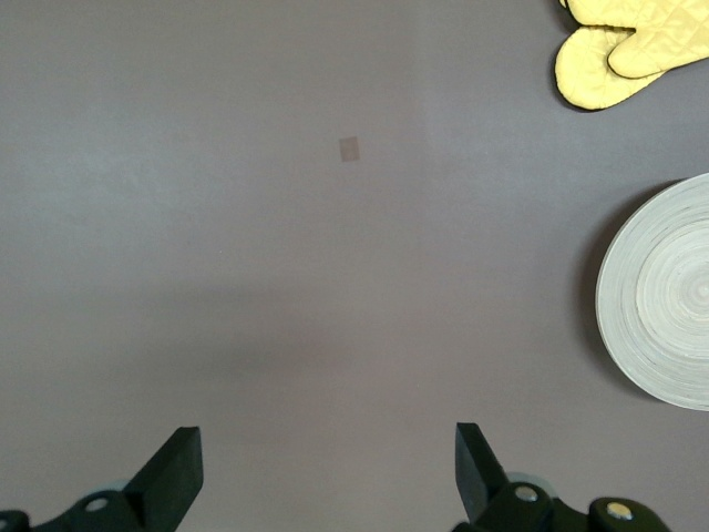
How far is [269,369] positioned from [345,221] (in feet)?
0.763

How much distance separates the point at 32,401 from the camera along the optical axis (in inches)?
24.84

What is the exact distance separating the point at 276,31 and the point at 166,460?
1.811ft

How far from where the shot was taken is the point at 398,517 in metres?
0.620

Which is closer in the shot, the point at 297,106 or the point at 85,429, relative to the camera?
the point at 297,106

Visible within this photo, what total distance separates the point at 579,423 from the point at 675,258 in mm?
250

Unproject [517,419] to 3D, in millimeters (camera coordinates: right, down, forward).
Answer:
(221, 205, 590)

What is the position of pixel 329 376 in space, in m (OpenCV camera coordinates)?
(-0.040, 0.147, 0.597)

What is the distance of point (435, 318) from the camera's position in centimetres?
57.8

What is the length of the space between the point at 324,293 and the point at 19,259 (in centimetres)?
43.7

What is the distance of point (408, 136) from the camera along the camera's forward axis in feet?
1.801

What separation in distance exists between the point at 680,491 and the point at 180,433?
0.719 m

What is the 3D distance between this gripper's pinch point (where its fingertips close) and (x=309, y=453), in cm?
49.7

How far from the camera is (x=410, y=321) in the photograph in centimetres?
58.0

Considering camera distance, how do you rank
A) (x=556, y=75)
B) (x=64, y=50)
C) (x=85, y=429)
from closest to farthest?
(x=556, y=75)
(x=64, y=50)
(x=85, y=429)

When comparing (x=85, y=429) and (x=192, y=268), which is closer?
(x=192, y=268)

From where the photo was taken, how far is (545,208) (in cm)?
55.1

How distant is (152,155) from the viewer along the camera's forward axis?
572 millimetres

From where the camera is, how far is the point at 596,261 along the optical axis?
556mm

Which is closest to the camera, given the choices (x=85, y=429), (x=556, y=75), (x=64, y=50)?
(x=556, y=75)

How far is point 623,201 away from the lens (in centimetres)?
54.4

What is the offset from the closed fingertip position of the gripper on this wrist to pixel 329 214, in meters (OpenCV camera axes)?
(-0.027, -0.137, 0.403)

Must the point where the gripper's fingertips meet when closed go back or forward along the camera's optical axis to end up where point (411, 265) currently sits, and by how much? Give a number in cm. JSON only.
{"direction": "forward", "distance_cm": 40.6}

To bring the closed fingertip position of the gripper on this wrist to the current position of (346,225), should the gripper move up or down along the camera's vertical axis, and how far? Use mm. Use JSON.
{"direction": "up", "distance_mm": 122}

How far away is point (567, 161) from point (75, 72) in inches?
25.68

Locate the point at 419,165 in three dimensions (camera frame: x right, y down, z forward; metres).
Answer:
(0.079, -0.135, 0.553)

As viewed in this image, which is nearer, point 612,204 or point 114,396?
point 612,204
